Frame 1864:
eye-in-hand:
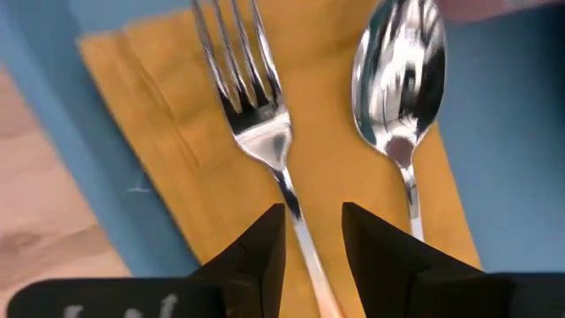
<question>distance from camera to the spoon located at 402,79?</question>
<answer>11.7 cm</answer>
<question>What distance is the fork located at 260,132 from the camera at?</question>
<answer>11.9 cm</answer>
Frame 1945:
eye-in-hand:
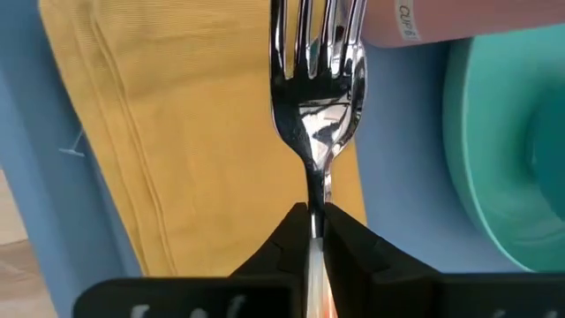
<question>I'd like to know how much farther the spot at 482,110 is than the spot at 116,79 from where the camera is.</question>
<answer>5.7 cm</answer>
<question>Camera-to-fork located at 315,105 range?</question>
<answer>9.5 cm</answer>
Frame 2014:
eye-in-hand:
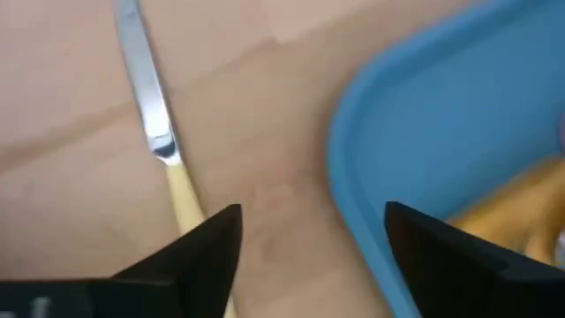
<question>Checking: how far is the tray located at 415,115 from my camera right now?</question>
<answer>18.6 cm</answer>
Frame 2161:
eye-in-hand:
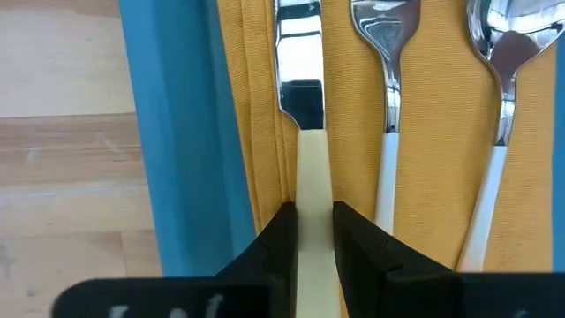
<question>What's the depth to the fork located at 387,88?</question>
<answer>10.1 cm</answer>
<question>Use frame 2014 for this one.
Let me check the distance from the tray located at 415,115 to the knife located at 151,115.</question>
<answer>16.6 cm</answer>
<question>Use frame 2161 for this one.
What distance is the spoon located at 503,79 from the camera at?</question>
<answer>10.5 cm</answer>
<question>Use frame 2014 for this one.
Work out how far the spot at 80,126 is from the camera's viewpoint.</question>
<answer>17.2 cm</answer>
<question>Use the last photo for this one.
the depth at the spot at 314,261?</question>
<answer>10.6 cm</answer>
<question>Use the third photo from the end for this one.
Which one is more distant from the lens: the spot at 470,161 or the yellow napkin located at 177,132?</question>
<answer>the spot at 470,161</answer>
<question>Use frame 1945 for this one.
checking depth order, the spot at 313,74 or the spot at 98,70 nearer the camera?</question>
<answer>the spot at 313,74</answer>
